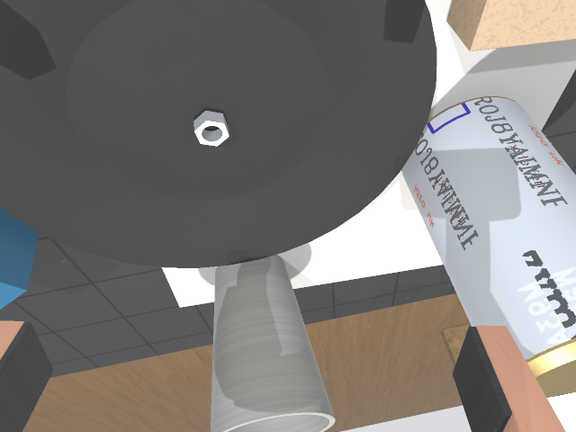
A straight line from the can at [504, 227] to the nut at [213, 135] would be 12 centimeters long.
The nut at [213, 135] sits 19 centimeters from the camera.
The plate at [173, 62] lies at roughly 17 centimeters from the camera.
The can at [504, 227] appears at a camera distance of 17 centimeters.
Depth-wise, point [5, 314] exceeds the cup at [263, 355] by 6 centimeters.
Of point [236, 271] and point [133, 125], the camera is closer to point [133, 125].
